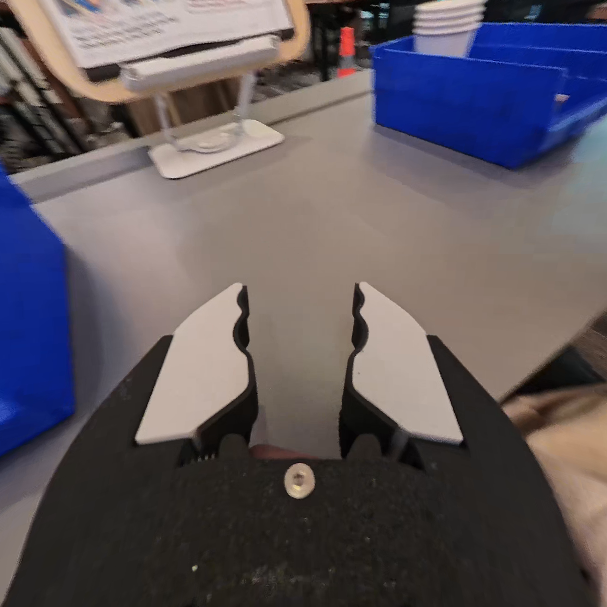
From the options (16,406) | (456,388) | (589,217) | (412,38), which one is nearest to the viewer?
(456,388)

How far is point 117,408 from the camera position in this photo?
0.218 feet

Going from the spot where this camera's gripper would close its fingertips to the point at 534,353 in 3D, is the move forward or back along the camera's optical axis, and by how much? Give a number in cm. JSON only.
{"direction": "forward", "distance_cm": 4.1}

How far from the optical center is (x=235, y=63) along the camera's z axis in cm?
34.2

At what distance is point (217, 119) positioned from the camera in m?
0.59

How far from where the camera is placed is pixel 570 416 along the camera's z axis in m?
0.23

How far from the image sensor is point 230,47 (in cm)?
32.9

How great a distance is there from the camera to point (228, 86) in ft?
4.11

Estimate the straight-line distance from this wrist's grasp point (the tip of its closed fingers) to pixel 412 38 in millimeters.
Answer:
540

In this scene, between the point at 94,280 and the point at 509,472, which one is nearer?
the point at 509,472

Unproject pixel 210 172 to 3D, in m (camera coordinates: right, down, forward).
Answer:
(-0.154, -0.216, 0.421)

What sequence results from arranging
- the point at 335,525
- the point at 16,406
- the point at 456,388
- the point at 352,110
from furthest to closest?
the point at 352,110 > the point at 16,406 > the point at 456,388 > the point at 335,525

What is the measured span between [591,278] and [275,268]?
280mm

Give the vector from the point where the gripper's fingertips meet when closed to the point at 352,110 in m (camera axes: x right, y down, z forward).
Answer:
(0.103, -0.393, 0.388)

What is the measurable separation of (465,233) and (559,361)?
214 millimetres

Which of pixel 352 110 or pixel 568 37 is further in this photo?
pixel 352 110

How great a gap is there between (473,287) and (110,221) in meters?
0.45

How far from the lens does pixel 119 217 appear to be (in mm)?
361

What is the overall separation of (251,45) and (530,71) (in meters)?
0.33

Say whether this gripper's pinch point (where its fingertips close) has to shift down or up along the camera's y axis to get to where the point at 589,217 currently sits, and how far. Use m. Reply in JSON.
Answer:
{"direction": "up", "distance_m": 0.080}

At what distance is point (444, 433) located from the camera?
0.199 ft

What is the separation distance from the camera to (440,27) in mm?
372

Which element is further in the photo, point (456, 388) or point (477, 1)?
point (477, 1)

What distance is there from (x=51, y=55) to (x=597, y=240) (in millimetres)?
599

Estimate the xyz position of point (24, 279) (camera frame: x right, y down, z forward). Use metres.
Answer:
(-0.228, -0.020, 0.208)

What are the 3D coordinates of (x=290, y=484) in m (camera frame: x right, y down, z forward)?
(-0.003, 0.035, 0.050)

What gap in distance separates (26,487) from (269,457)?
15.9cm
